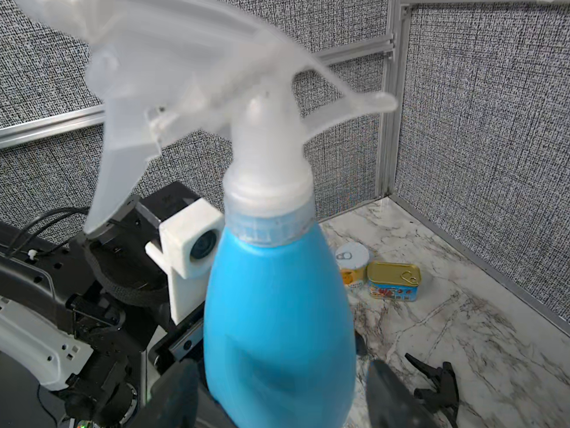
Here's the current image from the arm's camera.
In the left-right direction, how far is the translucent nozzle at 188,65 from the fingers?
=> 25 millimetres to the left
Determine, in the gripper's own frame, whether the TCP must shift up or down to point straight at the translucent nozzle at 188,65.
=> up
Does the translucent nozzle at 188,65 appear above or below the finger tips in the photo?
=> above
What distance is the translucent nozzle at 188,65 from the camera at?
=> 73 millimetres
